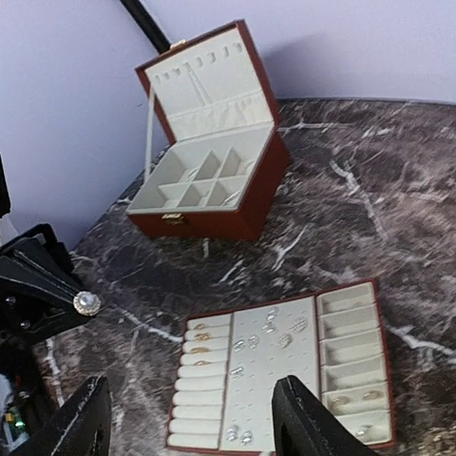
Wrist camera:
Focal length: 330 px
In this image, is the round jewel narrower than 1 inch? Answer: yes
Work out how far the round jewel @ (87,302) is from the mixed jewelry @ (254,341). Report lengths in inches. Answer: 7.6 inches
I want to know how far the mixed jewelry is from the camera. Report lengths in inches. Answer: 11.9 inches
